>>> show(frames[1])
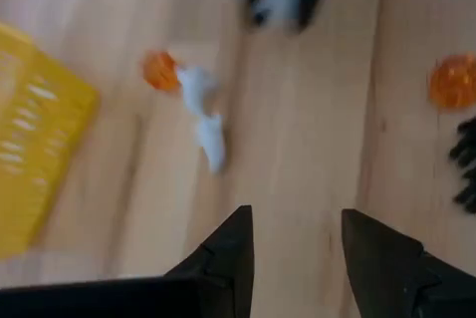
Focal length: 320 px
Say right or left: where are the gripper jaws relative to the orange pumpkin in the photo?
right

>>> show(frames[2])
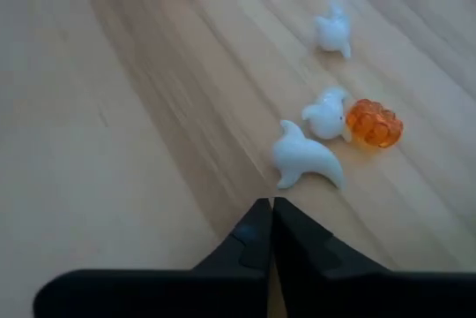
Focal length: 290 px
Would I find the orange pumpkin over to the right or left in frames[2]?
right

